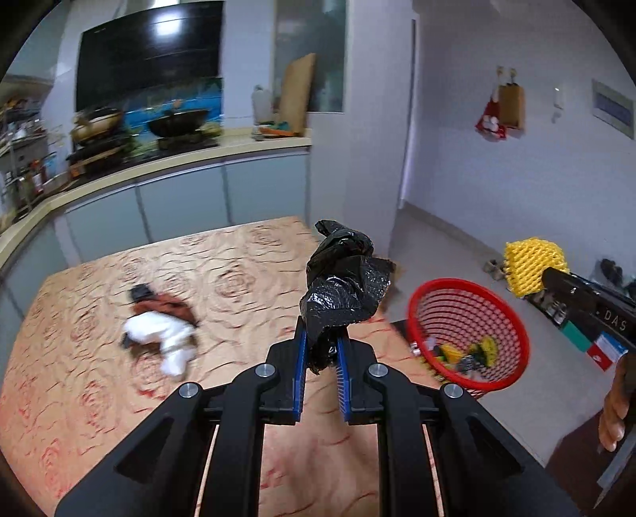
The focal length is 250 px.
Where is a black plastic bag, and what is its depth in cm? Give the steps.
Position in the image: (348, 282)
Endpoints: (307, 293), (377, 308)
Size in the image = sqrt((377 - 307)**2 + (308 - 293)**2) = 72 px
Real size ~ 3.1 cm
Distance from the camera = focal length * real size / size in the image = 250 * 3.1 / 72 = 10.8 cm
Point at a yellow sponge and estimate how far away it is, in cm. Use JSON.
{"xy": [526, 259], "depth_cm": 15.0}
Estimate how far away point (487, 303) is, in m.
0.341
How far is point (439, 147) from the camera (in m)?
1.788
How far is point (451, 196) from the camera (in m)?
1.864
